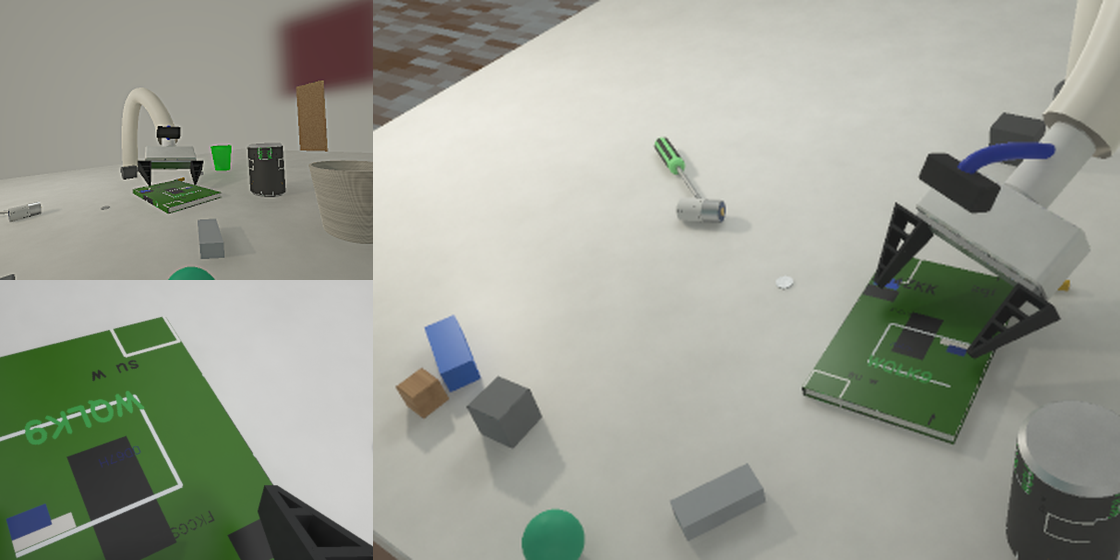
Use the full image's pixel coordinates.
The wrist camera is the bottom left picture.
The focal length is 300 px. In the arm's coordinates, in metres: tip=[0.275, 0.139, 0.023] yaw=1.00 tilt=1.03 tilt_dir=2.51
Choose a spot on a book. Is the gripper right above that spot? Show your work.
Book: at (110, 512)
Spot straight below the gripper: (121, 510)
Gap right in the image ≈ -0.004 m
Gap up in the image ≈ 0.000 m
Image right, in the arm's axes = (cos(yaw), sin(yaw)) = (cos(1.00), sin(1.00)) = (0.540, 0.841)
Image up, in the arm's axes = (-sin(yaw), cos(yaw)) = (-0.841, 0.540)
Move = gap right * image right + gap up * image up = -0.004 * (0.540, 0.841) + 0.000 * (-0.841, 0.540) = (-0.002, -0.003) m
Target = tip + move = (0.275, 0.139) + (-0.002, -0.003) = (0.273, 0.136) m
Distance to move = sqrt((-0.002)^2 + (-0.003)^2) = 0.004 m
Lined up (within 0.02 m)? 0.004 < 0.02, so yes
